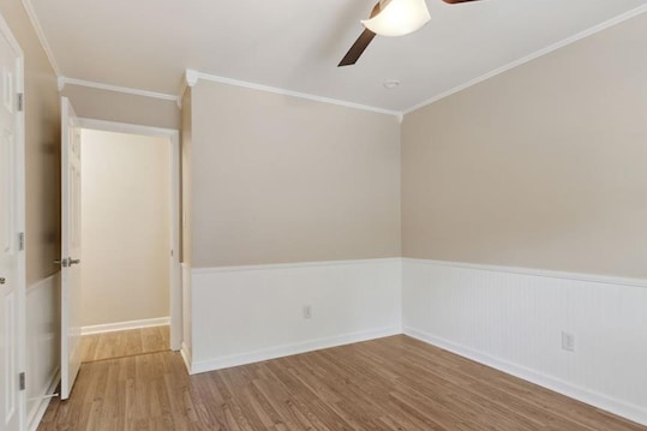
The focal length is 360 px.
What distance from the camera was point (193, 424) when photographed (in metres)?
2.22

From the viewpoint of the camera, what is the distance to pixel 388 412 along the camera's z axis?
231 centimetres

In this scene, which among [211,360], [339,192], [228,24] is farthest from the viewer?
[339,192]

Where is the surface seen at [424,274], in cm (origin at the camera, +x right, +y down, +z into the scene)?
(108, 63, 379)

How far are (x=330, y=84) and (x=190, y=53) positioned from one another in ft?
3.97

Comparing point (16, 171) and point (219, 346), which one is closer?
point (16, 171)

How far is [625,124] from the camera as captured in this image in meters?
2.26

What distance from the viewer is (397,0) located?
1571 millimetres

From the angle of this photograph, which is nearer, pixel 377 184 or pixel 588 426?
pixel 588 426

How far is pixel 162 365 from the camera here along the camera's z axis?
3202 millimetres

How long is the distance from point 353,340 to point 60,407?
2433 mm

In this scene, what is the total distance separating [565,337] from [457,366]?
0.89 metres

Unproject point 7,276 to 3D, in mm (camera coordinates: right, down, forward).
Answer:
(-1556, 305, 1840)

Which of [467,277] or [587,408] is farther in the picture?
[467,277]

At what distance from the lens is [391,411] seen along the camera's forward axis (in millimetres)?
2320

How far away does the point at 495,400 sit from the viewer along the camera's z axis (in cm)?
244

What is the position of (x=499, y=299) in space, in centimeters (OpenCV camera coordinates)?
(149, 71, 298)

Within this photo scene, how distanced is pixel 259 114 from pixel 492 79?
207cm

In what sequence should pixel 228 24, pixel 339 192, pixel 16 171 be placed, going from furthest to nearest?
pixel 339 192 > pixel 228 24 > pixel 16 171

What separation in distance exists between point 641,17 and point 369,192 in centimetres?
250

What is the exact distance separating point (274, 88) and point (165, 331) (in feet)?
9.84

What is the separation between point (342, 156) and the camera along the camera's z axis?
384 centimetres

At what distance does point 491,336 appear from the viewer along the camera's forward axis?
3027mm
